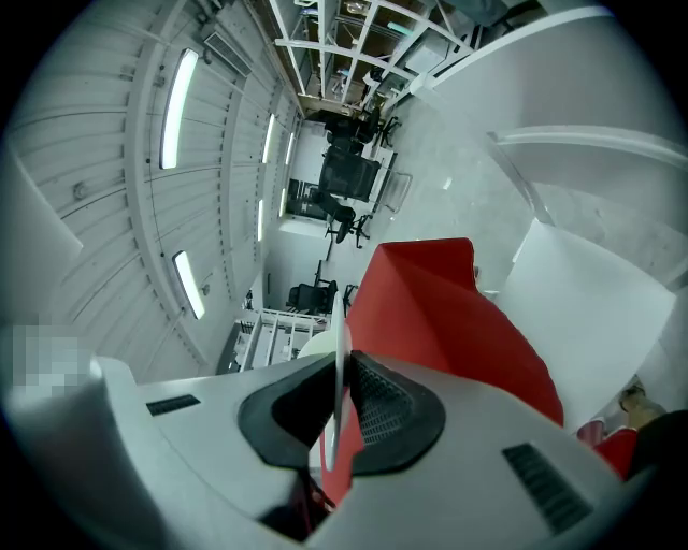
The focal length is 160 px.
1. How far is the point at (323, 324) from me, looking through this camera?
396.6 centimeters
